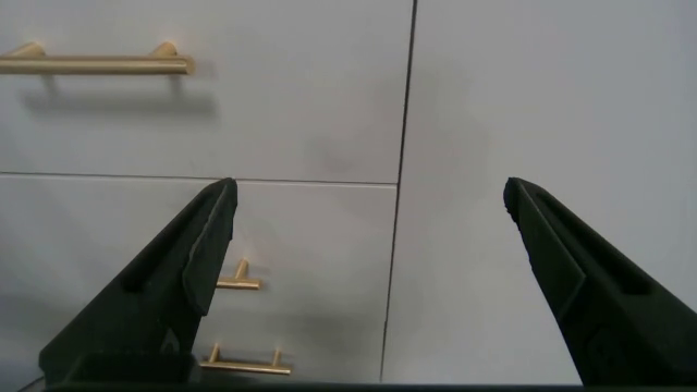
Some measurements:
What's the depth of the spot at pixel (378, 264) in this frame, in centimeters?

40.3 centimeters

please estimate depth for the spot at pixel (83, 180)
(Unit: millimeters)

322 millimeters

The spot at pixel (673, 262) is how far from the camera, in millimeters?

402 millimeters

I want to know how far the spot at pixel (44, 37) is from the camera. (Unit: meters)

0.237 meters

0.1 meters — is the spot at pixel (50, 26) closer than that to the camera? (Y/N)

N

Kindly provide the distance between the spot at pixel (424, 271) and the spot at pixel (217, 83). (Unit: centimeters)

29.8 centimeters

